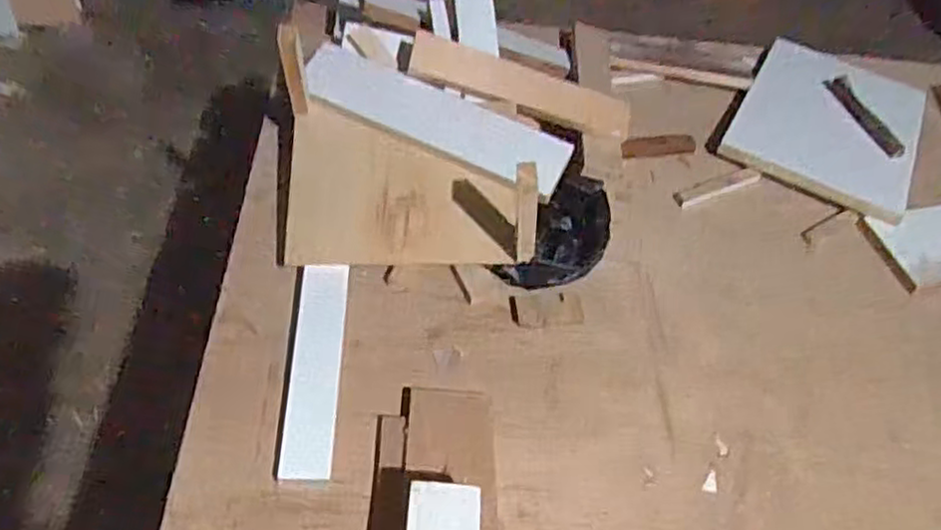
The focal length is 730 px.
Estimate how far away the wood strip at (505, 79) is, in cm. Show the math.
Endpoints: (411, 51), (628, 123)
True size ≈ 28.5 cm
Size in the image = √((628 − 411)² + (123 − 51)²) = 229 px
Distance = focal length × true size / size in the image = 730 × 28.5 / 229 = 90.9 cm
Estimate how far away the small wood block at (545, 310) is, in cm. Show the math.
Endpoints: (509, 313), (582, 308)
True size ≈ 8.1 cm
Size in the image = √((582 − 509)² + (313 − 308)²) = 73 px
Distance = focal length × true size / size in the image = 730 × 8.1 / 73 = 81.0 cm
